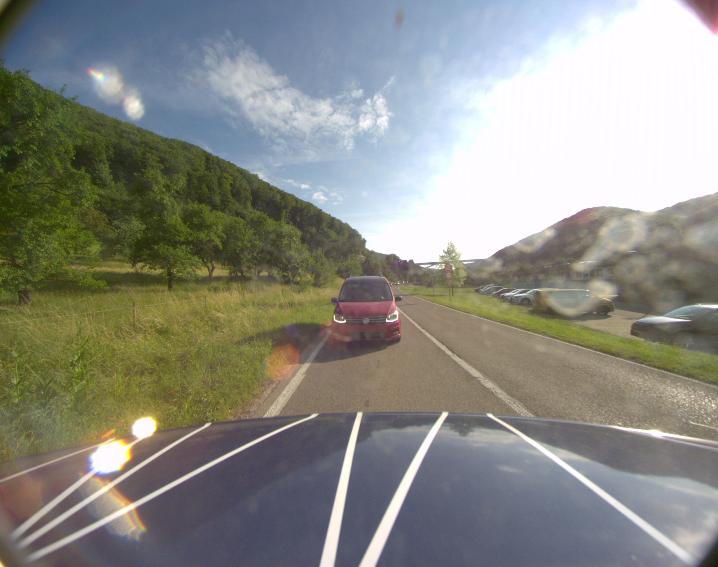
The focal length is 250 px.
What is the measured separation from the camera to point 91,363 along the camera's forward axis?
465cm

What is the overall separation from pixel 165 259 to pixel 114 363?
15599mm

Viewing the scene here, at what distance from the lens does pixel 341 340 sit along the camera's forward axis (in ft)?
19.0

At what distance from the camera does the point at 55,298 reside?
45.0 feet

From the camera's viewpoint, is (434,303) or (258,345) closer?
(258,345)

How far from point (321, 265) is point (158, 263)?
20.7 meters

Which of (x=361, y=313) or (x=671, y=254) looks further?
(x=671, y=254)

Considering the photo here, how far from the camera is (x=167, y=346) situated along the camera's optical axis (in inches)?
274

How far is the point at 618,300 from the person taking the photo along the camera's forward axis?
26.8 metres

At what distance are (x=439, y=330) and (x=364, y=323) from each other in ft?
13.5

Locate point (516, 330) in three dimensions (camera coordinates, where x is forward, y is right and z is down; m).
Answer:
(8.54, 5.37, 1.58)

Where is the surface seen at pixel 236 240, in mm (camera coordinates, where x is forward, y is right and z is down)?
(24772, -11965, -4187)

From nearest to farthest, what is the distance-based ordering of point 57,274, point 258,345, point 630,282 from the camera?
point 258,345, point 57,274, point 630,282

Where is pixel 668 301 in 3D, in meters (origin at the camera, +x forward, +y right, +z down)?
(22.93, 28.35, 1.63)

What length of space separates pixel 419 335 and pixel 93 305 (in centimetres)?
1550

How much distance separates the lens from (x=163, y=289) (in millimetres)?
19658

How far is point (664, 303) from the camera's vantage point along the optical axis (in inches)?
882

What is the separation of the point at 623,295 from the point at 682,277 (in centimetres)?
1253

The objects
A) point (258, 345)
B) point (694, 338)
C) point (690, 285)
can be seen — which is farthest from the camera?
point (690, 285)

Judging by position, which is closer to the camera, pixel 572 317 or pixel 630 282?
pixel 572 317

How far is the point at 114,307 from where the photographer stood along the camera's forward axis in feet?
39.9

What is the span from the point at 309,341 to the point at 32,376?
5050 millimetres

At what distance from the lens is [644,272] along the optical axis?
27.4 meters
